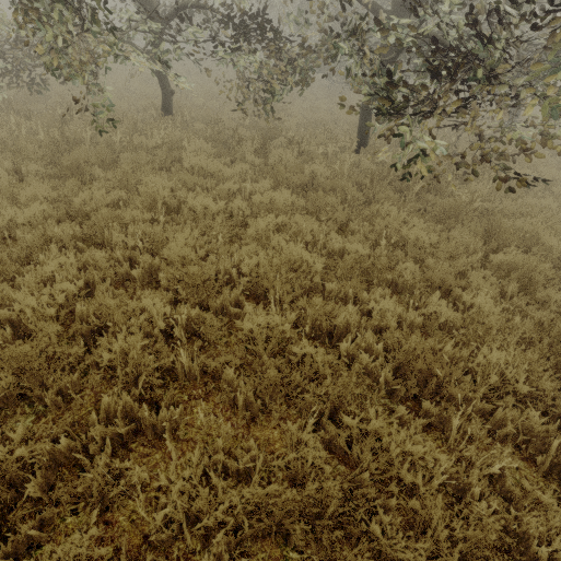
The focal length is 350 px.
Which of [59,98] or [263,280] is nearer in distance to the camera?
[263,280]

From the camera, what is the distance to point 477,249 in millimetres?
6187

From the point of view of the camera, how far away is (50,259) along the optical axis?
13.5 feet

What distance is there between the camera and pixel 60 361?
3.36 m

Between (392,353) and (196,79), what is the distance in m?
20.7

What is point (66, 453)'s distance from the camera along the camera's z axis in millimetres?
2699

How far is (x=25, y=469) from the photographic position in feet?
8.34

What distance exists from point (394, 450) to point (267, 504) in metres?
1.07

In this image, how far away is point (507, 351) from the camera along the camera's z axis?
3.95 m

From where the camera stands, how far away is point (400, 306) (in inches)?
182

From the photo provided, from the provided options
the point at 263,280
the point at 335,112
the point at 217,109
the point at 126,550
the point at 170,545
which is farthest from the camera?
the point at 335,112

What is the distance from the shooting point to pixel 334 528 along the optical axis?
2710 mm

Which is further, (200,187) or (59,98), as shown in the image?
(59,98)

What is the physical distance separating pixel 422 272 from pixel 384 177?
387 cm

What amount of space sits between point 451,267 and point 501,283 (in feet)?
2.53

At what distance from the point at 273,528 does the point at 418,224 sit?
546 centimetres

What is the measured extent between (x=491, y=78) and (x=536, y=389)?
4.12 meters

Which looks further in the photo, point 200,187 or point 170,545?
point 200,187

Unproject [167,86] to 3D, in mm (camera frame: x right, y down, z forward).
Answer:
(-3411, -5825, 10273)

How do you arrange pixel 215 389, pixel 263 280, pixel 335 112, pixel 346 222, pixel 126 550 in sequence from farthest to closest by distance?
pixel 335 112
pixel 346 222
pixel 263 280
pixel 215 389
pixel 126 550

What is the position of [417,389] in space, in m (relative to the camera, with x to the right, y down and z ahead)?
(1.31, 1.06, 3.52)

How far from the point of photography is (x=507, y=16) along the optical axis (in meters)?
6.72

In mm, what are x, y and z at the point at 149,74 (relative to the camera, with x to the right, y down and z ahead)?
(-7353, -11464, 18952)
